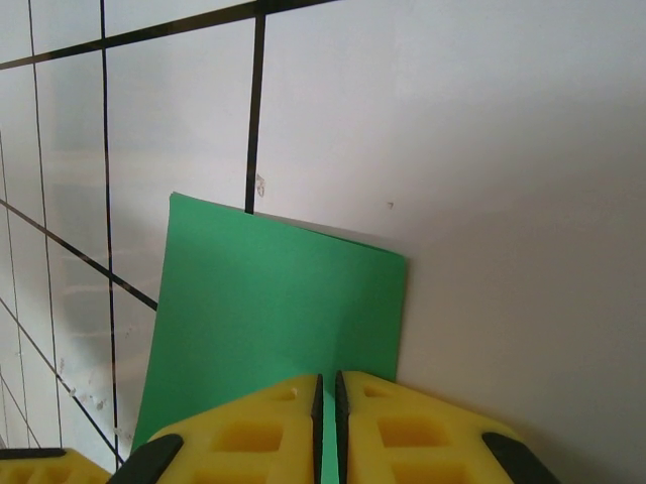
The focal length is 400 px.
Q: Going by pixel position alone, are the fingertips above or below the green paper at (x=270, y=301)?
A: below
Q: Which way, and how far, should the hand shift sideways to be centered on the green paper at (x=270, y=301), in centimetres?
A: 1.7 centimetres left
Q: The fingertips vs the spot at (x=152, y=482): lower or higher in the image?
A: higher
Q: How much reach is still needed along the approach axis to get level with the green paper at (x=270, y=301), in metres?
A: 0.024 metres
